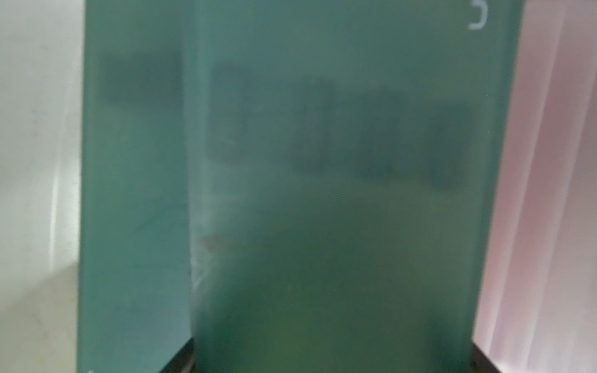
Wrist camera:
Which is at less depth: the spot at x=366, y=90 or the spot at x=110, y=141?
A) the spot at x=366, y=90 B) the spot at x=110, y=141
A) the spot at x=366, y=90
How far does the camera sit from the dark green pencil case at x=131, y=183?
A) 123mm B) 238mm
A) 123mm
Let me know the depth of the spot at x=321, y=154.
A) 115mm B) 62mm
B) 62mm
Compare the depth of the spot at x=165, y=145 and the spot at x=228, y=354. Which is farther?
A) the spot at x=228, y=354 B) the spot at x=165, y=145
B) the spot at x=165, y=145
The spot at x=256, y=68 — depth?
A) 95mm B) 62mm C) 145mm D) 40mm
B) 62mm
depth from camera for the spot at x=404, y=47
A) 57mm B) 119mm
A) 57mm
How far do you reckon the spot at x=110, y=141 is from the dark green pencil case at x=131, y=183? No need to be exact.
19mm
